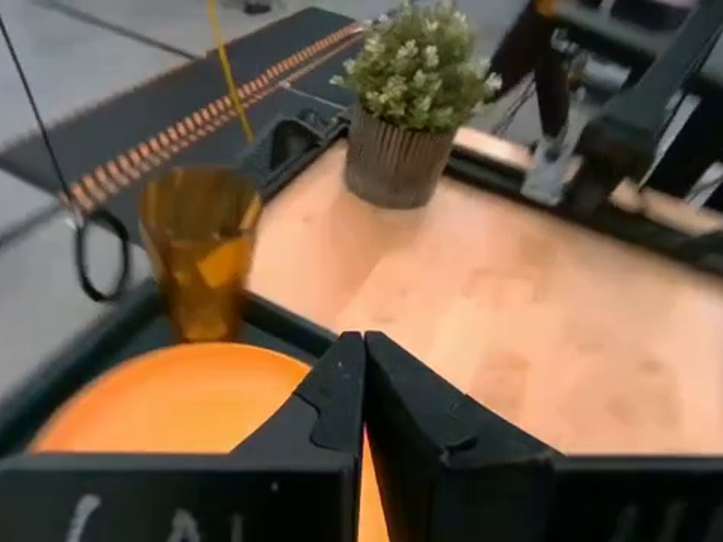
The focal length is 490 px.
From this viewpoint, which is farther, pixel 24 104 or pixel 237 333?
pixel 24 104

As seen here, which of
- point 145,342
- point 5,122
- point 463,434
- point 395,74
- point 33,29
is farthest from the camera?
point 33,29

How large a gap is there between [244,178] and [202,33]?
314.1cm

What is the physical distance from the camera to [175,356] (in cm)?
37.8

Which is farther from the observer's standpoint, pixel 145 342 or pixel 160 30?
pixel 160 30

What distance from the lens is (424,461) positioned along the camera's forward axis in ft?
0.209

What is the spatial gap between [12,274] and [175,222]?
1464 mm

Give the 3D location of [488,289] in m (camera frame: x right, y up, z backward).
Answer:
(0.142, -0.021, -0.565)

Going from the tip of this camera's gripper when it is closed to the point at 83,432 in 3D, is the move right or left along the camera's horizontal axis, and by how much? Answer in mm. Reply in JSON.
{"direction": "left", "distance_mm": 195}

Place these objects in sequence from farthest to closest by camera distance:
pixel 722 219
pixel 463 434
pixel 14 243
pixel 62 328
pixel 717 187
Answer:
pixel 14 243 → pixel 62 328 → pixel 717 187 → pixel 722 219 → pixel 463 434

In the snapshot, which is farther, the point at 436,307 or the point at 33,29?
the point at 33,29

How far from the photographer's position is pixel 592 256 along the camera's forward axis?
64.9 cm

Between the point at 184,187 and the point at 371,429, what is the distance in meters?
0.305

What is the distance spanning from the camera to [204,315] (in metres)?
0.368

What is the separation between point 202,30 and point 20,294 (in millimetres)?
2269

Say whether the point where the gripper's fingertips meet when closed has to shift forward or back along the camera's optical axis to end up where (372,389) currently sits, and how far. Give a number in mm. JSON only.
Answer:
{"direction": "back", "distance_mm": 21}

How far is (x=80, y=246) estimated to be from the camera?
1.236m

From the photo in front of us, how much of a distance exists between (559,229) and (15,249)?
1650 millimetres

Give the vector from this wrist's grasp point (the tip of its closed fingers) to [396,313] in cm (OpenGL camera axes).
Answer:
(3.5, -2.5, -40.2)

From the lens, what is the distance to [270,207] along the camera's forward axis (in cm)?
59.8

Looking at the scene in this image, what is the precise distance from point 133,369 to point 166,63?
2705 mm

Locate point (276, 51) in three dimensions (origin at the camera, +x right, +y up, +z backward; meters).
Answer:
(-0.527, 1.345, -2.959)

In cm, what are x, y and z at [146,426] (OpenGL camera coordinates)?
(-16.1, -11.7, -35.1)

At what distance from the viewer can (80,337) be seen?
38.7 cm

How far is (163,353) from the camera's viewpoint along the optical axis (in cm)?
37.6

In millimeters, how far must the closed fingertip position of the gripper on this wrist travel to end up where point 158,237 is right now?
237

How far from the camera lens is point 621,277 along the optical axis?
0.629m
